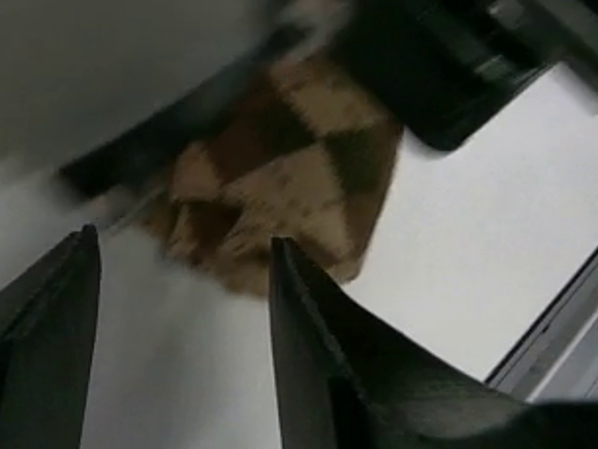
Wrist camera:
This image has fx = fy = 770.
* **the spot at pixel column 587, row 2 distance from viewpoint:** 9 cm
* **est. distance the spot at pixel column 283, row 151 to the spot at pixel column 148, row 406:** 7 cm
* **d(the spot at pixel column 193, row 144, the spot at pixel column 485, row 281):** 13 cm
* **the spot at pixel column 193, row 144 distance to camera:** 18 cm
* **the spot at pixel column 85, row 381 or the spot at pixel column 485, row 281 in front:** The spot at pixel column 85, row 381
* **distance from camera to the spot at pixel column 148, row 406:** 19 cm
* **depth to the spot at pixel column 242, row 387:** 21 cm
* **est. distance the spot at pixel column 587, row 2 to the spot at pixel column 85, row 381:** 10 cm
